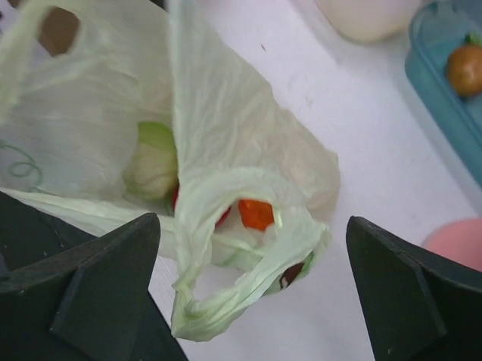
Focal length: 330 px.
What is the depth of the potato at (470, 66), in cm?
53.9
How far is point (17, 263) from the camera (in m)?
0.423
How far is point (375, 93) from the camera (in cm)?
54.5
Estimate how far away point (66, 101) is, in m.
0.260
